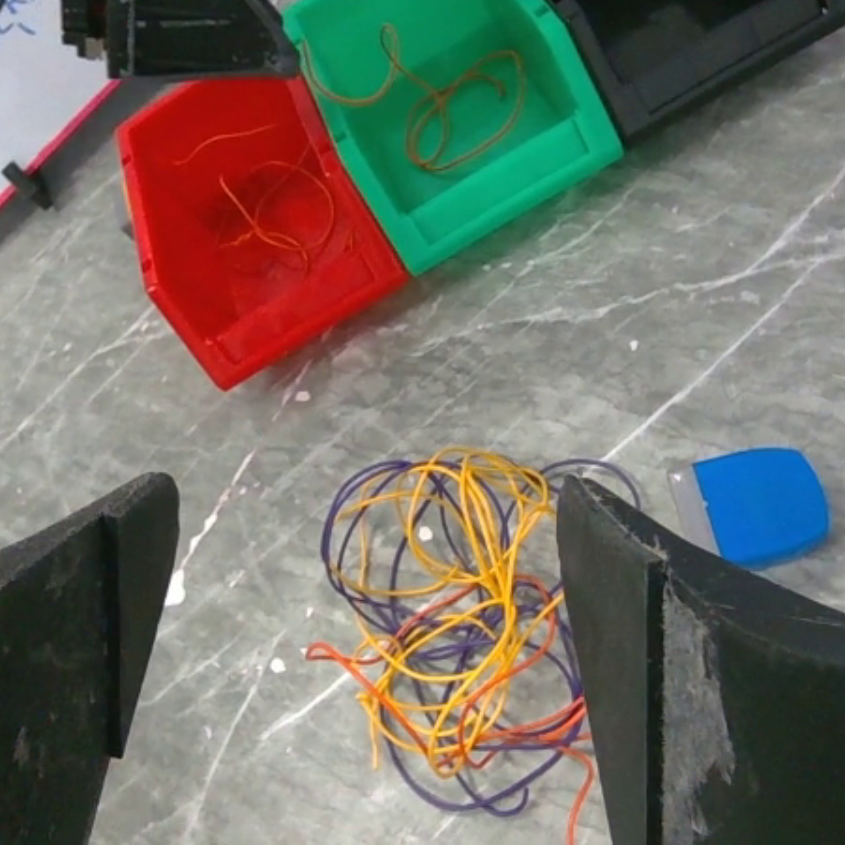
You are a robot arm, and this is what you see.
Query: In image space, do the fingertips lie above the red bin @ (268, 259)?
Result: no
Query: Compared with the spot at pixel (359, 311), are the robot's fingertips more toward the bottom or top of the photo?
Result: bottom
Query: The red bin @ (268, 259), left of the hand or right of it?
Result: left
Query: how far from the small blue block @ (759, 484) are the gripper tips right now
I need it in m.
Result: 0.217 m
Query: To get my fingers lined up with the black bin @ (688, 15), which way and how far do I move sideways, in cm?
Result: 16.4 cm right
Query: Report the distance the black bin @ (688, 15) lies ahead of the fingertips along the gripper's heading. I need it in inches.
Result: 14.2 in
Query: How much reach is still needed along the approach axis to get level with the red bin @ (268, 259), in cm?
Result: 30.4 cm
